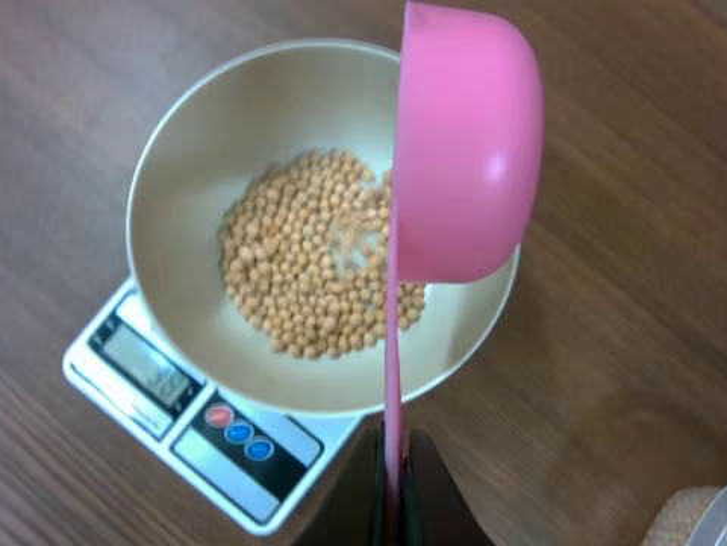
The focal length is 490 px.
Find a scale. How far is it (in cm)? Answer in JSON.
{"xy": [253, 454], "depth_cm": 26.7}
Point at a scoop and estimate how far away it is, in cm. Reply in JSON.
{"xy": [471, 97], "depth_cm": 9.8}
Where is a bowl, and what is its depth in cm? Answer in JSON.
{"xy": [300, 97], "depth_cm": 24.7}
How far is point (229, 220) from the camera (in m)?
0.261
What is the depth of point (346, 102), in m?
0.251
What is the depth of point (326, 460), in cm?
26.8
